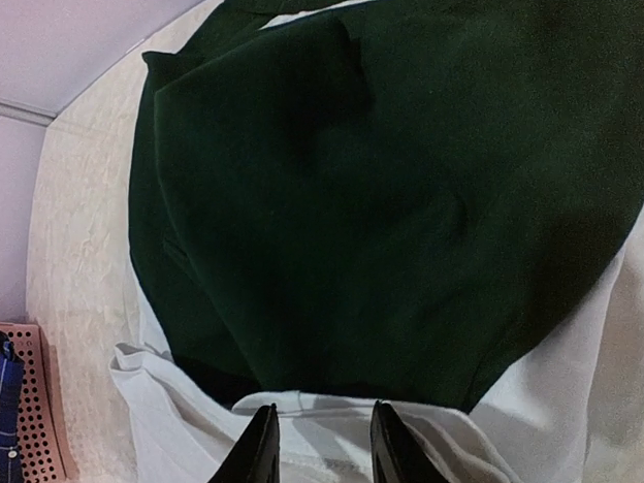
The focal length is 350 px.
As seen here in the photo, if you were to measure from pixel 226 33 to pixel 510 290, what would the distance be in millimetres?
222

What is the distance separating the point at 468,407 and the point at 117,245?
283mm

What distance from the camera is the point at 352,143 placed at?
0.116 meters

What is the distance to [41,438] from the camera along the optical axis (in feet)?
1.212

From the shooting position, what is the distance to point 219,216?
0.122m

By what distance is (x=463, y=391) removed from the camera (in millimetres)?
98

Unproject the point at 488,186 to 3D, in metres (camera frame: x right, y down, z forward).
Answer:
(0.052, -0.017, 0.102)

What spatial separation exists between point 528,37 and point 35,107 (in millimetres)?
769

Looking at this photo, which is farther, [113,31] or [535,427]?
[113,31]

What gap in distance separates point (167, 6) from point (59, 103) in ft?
1.274

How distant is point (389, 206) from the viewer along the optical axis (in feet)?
0.382

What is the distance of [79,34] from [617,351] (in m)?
0.529

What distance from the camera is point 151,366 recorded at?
0.568ft

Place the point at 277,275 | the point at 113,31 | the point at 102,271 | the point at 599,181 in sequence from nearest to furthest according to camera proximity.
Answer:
the point at 599,181 → the point at 277,275 → the point at 102,271 → the point at 113,31

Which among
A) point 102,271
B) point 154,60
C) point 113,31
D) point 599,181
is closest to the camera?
point 599,181

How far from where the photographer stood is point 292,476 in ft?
0.398

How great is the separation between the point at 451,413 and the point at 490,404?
13 millimetres

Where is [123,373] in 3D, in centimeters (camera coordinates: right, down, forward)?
(-12.3, 8.2, 18.5)

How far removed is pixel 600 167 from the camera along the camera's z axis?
0.253 ft

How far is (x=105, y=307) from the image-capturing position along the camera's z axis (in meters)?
0.274

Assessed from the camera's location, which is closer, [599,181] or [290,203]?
[599,181]

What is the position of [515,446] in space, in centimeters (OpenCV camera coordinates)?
(6.1, 6.5, 8.7)
